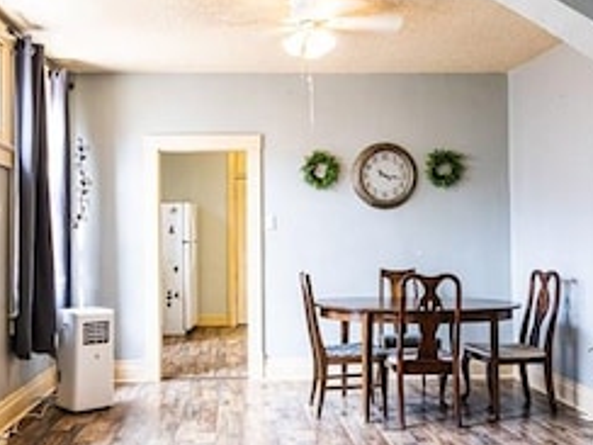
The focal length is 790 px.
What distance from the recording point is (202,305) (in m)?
10.4

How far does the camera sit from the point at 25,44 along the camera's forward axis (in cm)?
489

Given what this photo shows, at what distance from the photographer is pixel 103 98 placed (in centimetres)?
626

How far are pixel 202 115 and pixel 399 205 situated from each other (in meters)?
1.76

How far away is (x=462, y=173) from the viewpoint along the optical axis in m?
6.50

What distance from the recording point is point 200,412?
5.19 metres

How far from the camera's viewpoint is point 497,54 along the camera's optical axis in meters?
5.85

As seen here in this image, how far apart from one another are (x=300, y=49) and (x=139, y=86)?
2.21 meters

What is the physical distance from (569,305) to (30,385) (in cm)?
372

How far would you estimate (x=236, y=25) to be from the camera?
16.0 ft

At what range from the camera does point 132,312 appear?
6.24 m

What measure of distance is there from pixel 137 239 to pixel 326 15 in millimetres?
2772

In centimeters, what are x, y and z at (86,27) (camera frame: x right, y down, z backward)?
(-133, -122, -487)

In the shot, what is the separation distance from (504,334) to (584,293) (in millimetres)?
1327

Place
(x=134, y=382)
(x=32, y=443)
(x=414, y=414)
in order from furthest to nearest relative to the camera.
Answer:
(x=134, y=382), (x=414, y=414), (x=32, y=443)

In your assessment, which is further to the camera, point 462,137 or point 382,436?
point 462,137

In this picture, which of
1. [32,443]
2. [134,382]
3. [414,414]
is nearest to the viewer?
[32,443]

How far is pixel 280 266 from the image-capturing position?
6.39 metres

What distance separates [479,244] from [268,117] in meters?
2.02

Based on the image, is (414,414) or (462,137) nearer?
(414,414)

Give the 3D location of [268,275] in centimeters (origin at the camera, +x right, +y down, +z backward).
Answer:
(-24, 44, -638)

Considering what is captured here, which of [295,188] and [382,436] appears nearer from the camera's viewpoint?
[382,436]

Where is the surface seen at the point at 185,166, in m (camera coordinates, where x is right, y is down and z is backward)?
(-1.46, -0.73, -10.21)
